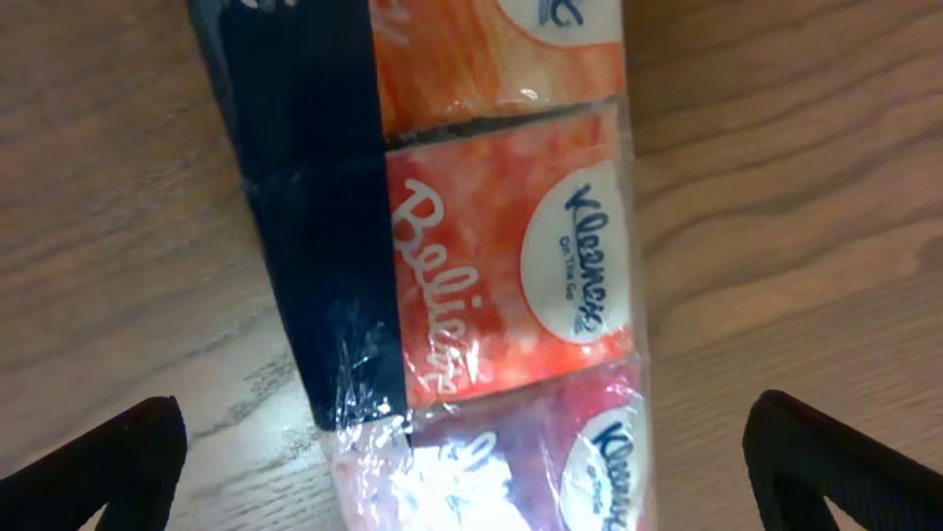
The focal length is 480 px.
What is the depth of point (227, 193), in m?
0.130
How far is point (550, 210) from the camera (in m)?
0.087
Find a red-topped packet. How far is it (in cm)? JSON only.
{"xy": [512, 235], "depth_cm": 8.7}
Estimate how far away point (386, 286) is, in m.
0.086
